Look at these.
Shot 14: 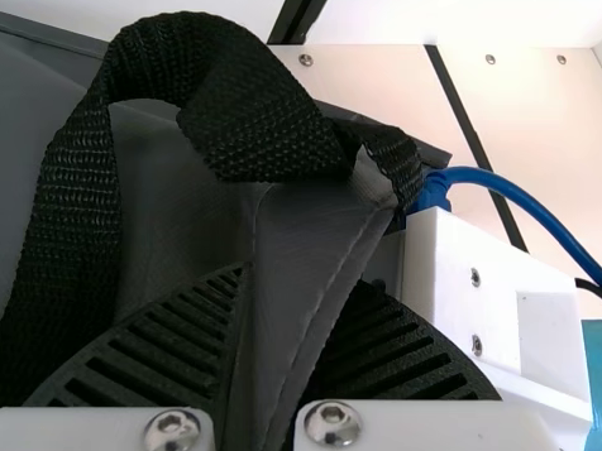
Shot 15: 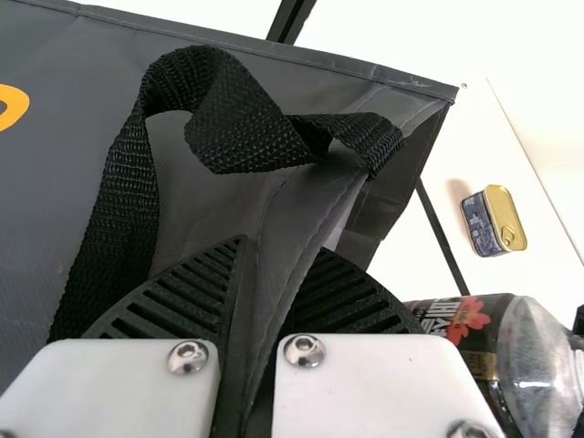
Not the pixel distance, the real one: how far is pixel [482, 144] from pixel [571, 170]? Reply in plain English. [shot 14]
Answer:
Going straight from pixel [482, 144] to pixel [571, 170] covers 134 mm.
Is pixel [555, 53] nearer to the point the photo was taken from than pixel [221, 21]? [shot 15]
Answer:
No.
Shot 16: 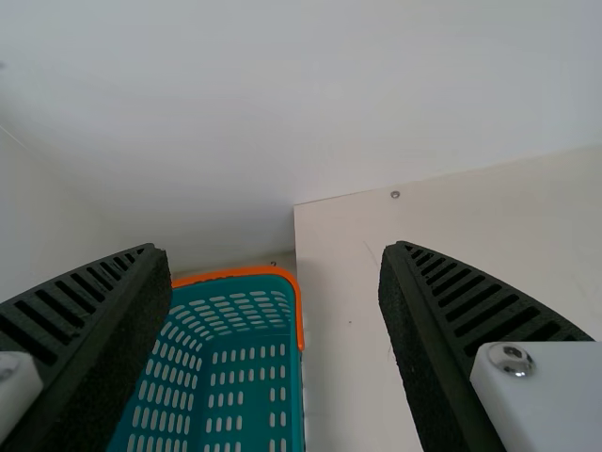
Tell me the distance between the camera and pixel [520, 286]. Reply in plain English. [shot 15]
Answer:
Along the camera's viewing axis, pixel [520, 286] is 530 mm out.
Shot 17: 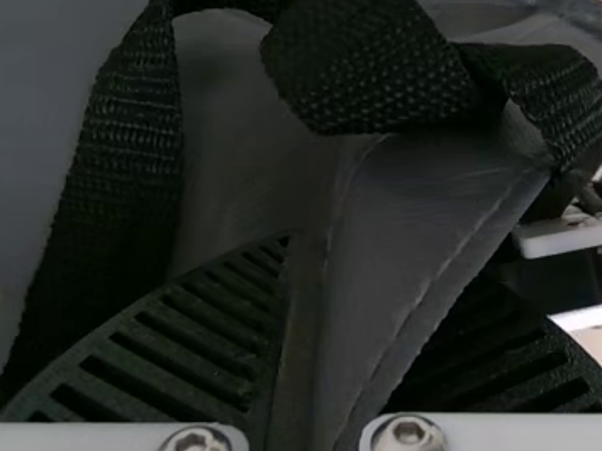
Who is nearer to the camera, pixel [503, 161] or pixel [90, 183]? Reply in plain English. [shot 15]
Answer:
Comparing pixel [503, 161] and pixel [90, 183], the smaller distance from the camera belongs to pixel [90, 183].
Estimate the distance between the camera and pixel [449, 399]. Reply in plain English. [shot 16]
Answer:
The image puts pixel [449, 399] at a depth of 67 mm.
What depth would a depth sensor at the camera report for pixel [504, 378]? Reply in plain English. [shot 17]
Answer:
Pixel [504, 378] has a depth from the camera of 86 mm.
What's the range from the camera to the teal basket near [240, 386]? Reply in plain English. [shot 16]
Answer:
The teal basket near [240, 386] appears at a camera distance of 637 mm.
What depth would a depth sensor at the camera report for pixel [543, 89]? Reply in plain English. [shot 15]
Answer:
Seen from the camera, pixel [543, 89] lies at a depth of 617 mm.
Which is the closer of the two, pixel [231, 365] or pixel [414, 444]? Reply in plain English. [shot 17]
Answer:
Between pixel [231, 365] and pixel [414, 444], the one closer to the camera is pixel [414, 444].
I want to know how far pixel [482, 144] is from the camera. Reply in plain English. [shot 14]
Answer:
The depth of pixel [482, 144] is 534 mm.
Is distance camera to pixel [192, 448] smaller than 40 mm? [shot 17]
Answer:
No.
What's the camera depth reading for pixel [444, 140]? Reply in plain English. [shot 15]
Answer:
From the lens, pixel [444, 140] is about 578 mm away.
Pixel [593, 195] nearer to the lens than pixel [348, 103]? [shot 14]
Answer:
No.
